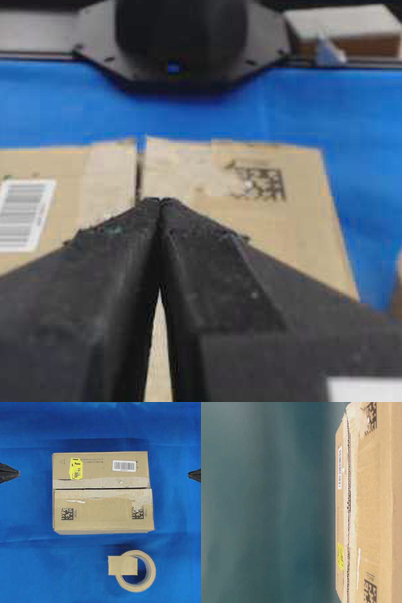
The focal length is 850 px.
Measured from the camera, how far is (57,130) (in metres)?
0.507

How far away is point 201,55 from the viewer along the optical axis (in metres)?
0.569

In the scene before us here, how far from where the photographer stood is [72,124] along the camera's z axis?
1.682 feet

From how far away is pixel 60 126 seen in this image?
0.512 m

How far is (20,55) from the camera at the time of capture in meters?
0.590
